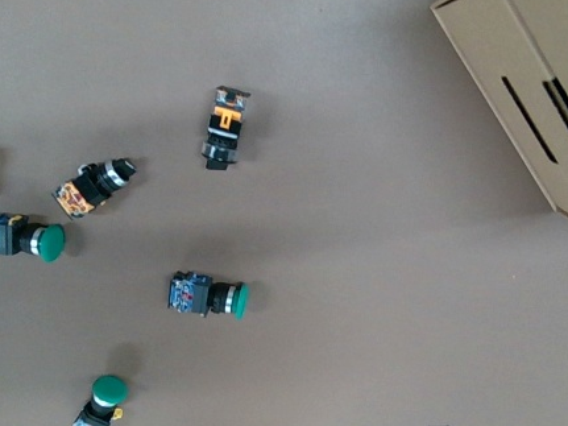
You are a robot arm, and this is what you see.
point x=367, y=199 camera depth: 0.52 m
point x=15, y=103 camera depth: 0.51 m
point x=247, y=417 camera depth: 0.60 m
